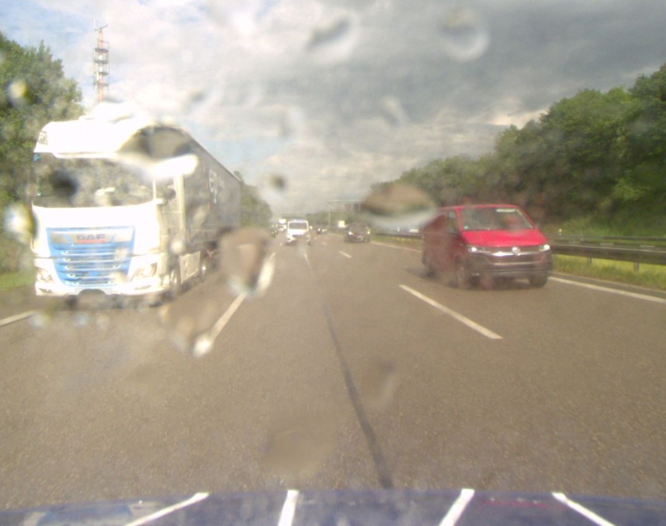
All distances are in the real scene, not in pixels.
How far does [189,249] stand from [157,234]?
2.71 m

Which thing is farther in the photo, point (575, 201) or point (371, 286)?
point (575, 201)

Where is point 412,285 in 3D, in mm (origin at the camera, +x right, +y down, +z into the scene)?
(1904, 542, 13247)

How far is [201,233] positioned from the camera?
14041 millimetres

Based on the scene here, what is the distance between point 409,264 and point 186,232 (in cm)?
934

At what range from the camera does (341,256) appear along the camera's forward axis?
24453 millimetres

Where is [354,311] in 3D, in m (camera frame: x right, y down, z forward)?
(0.33, 0.87, 9.60)

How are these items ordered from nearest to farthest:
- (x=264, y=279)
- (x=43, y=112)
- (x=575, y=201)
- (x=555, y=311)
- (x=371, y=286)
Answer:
(x=555, y=311) < (x=371, y=286) < (x=264, y=279) < (x=43, y=112) < (x=575, y=201)

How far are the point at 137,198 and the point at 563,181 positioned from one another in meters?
66.9

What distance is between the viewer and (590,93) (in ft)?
233

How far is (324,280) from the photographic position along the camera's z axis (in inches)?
588

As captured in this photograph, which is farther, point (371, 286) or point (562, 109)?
point (562, 109)

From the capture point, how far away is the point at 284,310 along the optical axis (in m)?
9.75

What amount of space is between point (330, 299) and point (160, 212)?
400 centimetres

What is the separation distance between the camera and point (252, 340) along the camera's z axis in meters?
7.60

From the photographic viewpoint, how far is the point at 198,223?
44.0 feet

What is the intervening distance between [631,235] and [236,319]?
148 ft

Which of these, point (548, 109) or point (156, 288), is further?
point (548, 109)

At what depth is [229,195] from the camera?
67.5 ft

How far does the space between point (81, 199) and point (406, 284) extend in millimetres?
7987

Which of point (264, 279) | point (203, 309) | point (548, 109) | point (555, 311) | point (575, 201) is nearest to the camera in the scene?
point (555, 311)

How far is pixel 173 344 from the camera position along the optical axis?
24.2ft

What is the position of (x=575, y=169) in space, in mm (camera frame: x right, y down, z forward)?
(28889, -11464, 64585)
